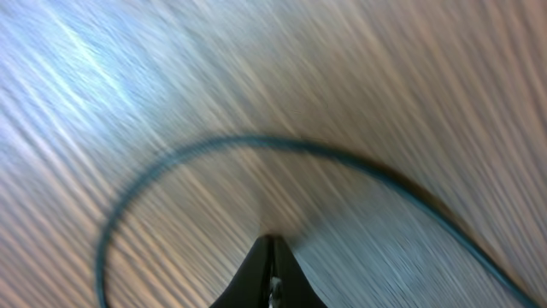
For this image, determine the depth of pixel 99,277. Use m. Pixel 99,277 sits about 0.11 metres away.
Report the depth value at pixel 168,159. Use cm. About 9 centimetres.
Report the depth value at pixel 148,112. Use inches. Somewhere near 3 inches.
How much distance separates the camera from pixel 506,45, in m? 0.07 metres or so.
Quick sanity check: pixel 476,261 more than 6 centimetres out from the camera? yes
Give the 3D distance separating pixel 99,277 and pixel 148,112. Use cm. 8 centimetres
